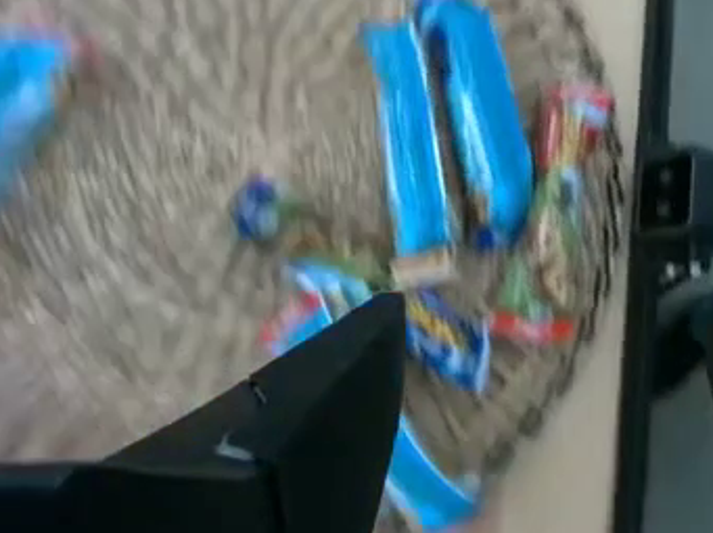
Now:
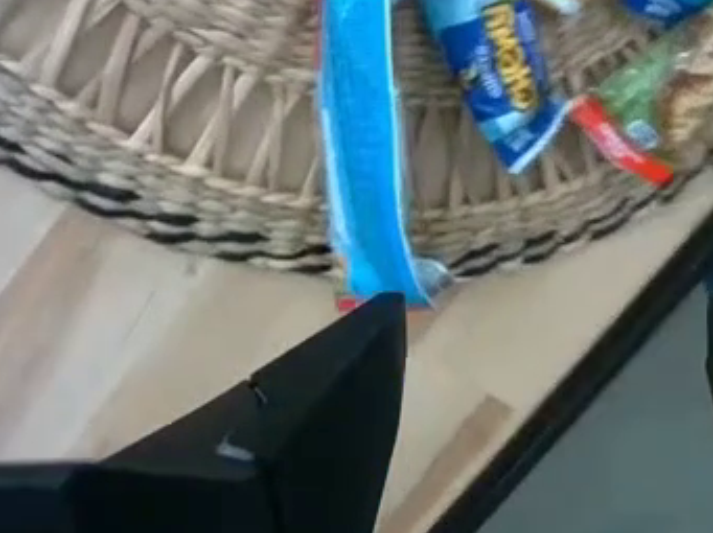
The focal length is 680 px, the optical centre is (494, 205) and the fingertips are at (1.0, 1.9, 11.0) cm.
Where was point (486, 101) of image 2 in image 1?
[434, 356]
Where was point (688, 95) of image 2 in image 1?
[550, 272]
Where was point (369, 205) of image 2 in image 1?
[404, 464]
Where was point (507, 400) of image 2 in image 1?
out of view
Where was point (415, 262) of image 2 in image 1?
[455, 483]
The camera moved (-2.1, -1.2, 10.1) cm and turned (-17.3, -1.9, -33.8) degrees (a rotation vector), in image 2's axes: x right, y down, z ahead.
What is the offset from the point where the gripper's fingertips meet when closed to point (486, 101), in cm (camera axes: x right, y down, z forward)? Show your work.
In image 1: (434, 356)
Lens distortion: small
Corrected for the turn = (434, 356) rotated by (17.3, 1.9, 33.8) degrees = (442, 108)
Shift in x = 442 - 486 = -44 px
Pixels from centre = 442 - 494 = -52 px
Depth = (focal length * move right - pixels from centre * move ahead) / shift = (680 * (-2.1) - (-52) * 10.1) / (-44) = (-1428 - (-525.2)) / (-44) = -902.8 / (-44) = 20.5 cm
Right of the camera = (x - centre x) * depth / focal length = (486 - 494) * 20.5 / 680 = -0.2 cm
Down from the camera = (y - centre y) * depth / focal length = (101 - 205) * 20.5 / 680 = -3.1 cm
From the fingertips = (right, down, depth) - fingertips = (-0.2, -3.1, 20.5) - (1.0, 1.9, 11.0) = (-1.2, -5.0, 9.5) cm
Between the fingers? no
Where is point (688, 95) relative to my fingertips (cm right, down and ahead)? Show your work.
In image 1: (550, 272)
Lens distortion: small
Corrected for the turn = (550, 272) rotated by (17.3, 1.9, 33.8) degrees = (585, 103)
Shift in x = 585 - 688 = -103 px
Pixels from centre = 585 - 494 = 91 px
Depth = (focal length * move right - pixels from centre * move ahead) / shift = (680 * (-2.1) - 91 * 10.1) / (-103) = (-1428 - 919.1) / (-103) = -2347.1 / (-103) = 22.8 cm
Right of the camera = (x - centre x) * depth / focal length = (688 - 494) * 22.8 / 680 = 6.5 cm
Down from the camera = (y - centre y) * depth / focal length = (95 - 205) * 22.8 / 680 = -3.7 cm
From the fingertips = (right, down, depth) - fingertips = (6.5, -3.7, 22.8) - (1.0, 1.9, 11.0) = (5.5, -5.6, 11.8) cm
Between the fingers? no
